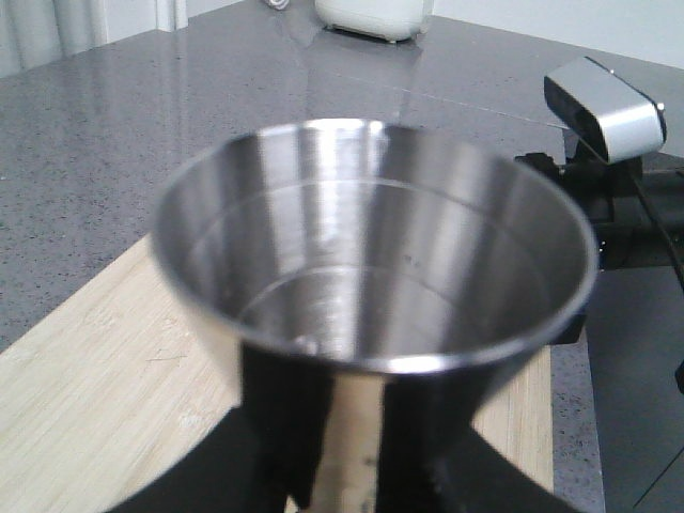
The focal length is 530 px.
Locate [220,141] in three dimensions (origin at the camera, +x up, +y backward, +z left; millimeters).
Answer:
(97, -547, 127)

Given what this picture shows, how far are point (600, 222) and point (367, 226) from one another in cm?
21.9

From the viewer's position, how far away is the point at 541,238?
8.9 cm

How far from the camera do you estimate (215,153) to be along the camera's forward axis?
0.09 m

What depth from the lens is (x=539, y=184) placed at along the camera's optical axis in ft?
0.29

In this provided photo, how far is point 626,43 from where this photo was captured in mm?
1206

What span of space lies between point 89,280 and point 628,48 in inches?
49.99

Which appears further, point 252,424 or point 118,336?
point 118,336

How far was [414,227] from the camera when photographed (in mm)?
111

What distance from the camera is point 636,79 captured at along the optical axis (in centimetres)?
104.8

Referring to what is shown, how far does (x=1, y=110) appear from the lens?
529 millimetres

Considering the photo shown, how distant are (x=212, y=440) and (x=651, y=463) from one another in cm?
110.1

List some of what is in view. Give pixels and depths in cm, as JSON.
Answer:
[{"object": "tall shiny steel hourglass jigger", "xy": [369, 267], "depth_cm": 11.9}]

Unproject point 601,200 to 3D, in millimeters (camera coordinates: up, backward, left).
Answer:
(19, -292, -142)

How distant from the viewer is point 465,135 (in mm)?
665

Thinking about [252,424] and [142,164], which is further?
[142,164]

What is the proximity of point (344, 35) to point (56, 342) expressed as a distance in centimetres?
83.5

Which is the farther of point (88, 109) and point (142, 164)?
point (88, 109)
